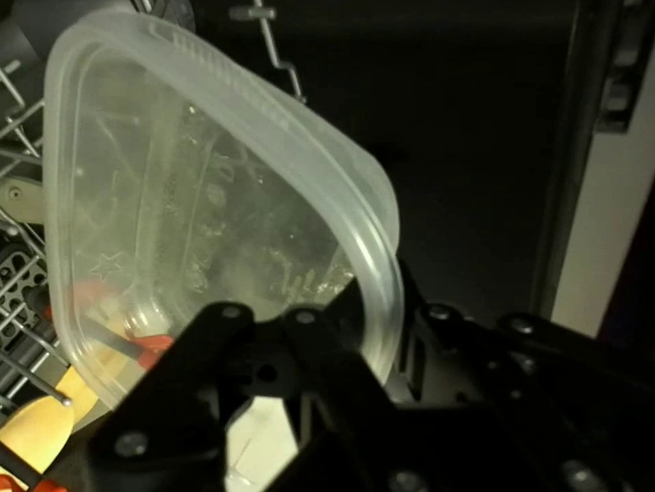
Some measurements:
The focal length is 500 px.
> Estimate how far from the lens the spot at pixel (119, 422) is. Answer in centimeters.
8.6cm
> Is the spot at pixel (292, 342) in excess of 8cm from the lens? Reply YES or NO.
YES
> what depth is the spot at pixel (325, 363) at
Answer in centimeters.
10.2cm
> Estimate the extra distance from the camera to the spot at pixel (275, 394) compared with the spot at pixel (93, 465). Answer in centimeters.
4.5cm
> Could you estimate how far the spot at pixel (17, 245) is from the camera? Answer in centimeters.
30.5cm
> Tell me the distance between the camera and the spot at pixel (380, 258). Answer in centimeters.
13.8cm
